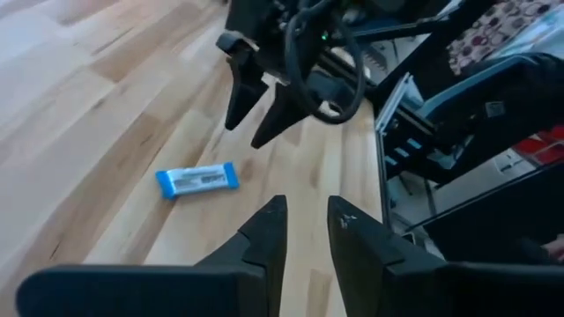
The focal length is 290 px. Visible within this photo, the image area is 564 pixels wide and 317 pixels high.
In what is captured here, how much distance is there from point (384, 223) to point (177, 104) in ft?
1.249

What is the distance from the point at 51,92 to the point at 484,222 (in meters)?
2.146

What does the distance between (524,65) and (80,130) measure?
1538 mm

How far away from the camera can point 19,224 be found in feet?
0.757

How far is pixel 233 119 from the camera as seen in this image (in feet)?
1.096

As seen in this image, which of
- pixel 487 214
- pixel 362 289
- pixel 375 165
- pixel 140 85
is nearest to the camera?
pixel 362 289

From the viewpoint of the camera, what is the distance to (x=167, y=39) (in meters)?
0.455

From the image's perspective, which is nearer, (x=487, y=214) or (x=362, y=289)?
(x=362, y=289)

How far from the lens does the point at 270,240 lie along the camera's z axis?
0.069 m

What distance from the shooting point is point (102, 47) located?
1.234 feet

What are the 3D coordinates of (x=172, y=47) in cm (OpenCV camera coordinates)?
(-17.7, -18.0, 44.9)

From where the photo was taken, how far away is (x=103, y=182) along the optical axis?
0.928 feet

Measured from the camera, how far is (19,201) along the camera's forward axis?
0.239 m

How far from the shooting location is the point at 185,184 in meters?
0.320

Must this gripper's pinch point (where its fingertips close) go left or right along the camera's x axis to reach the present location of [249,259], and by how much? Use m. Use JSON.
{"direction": "left", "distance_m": 0.017}

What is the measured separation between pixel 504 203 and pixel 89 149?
6.802 feet

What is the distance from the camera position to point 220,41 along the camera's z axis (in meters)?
0.336

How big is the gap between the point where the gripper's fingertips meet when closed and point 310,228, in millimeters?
296

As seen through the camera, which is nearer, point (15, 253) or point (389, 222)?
point (15, 253)

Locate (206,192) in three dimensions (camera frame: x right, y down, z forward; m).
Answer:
(-0.092, 0.037, 0.339)

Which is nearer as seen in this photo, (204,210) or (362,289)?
(362,289)

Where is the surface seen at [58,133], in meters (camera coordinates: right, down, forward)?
(-0.228, -0.028, 0.286)

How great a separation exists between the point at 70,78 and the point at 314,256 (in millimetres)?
362

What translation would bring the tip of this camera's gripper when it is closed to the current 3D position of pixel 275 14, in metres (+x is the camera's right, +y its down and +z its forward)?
(-0.017, -0.145, 0.134)

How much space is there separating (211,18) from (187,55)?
5.71 inches

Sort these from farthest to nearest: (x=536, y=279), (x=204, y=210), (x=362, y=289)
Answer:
1. (x=204, y=210)
2. (x=362, y=289)
3. (x=536, y=279)

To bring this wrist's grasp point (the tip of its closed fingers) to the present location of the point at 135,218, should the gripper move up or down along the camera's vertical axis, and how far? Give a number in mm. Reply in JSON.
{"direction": "down", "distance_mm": 38}
